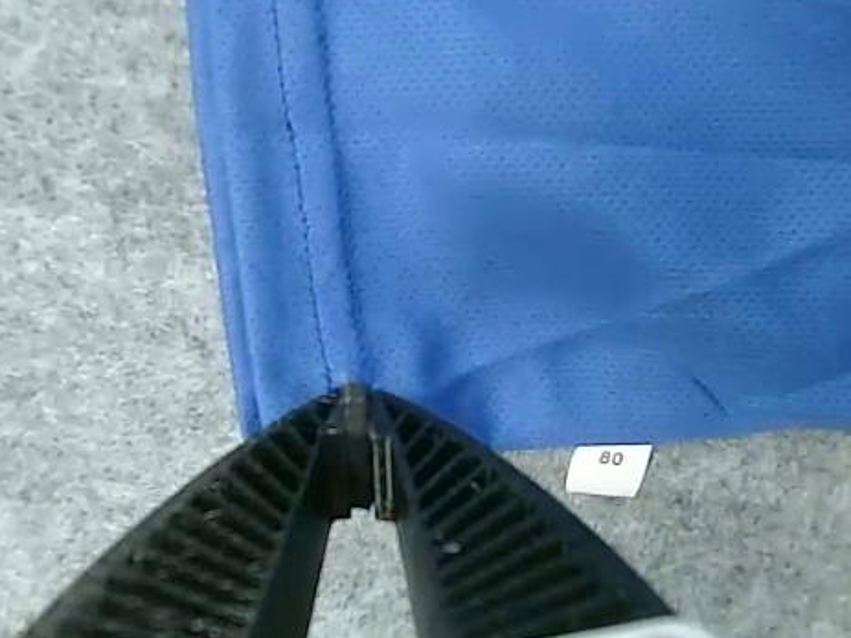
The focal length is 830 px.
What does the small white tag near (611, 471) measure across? Around 1.5 cm, I'd say.
